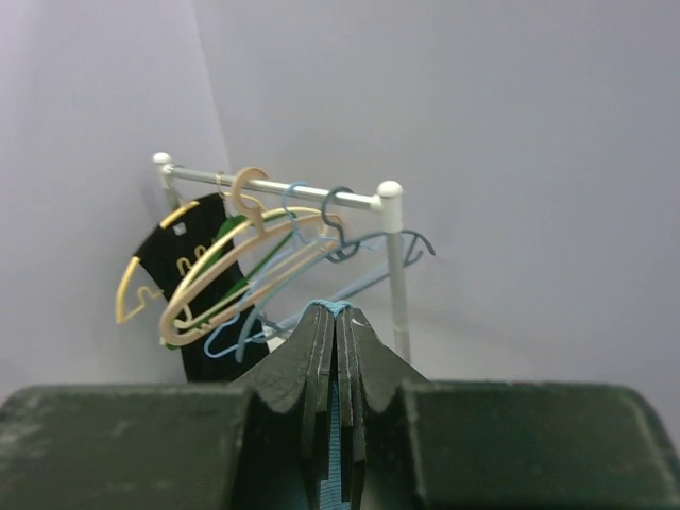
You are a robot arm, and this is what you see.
**Question:** Hey, which is nearer the camera, the spot at pixel [631, 27] or the spot at pixel [638, 386]?
**Answer:** the spot at pixel [631, 27]

**Question:** Depth to the spot at pixel [487, 319], please.
**Answer:** 29.7 in

**Question:** What depth does the camera see the spot at pixel [217, 370] at?
**Answer:** 34.1 in

**Question:** At what distance from the camera does the spot at pixel [114, 94] appear?
**Answer:** 31.9 in

**Question:** Range to the spot at pixel [390, 114]?
**Answer:** 27.8 in

**Question:** Say the depth of the spot at pixel [61, 203].
**Answer:** 31.0 in

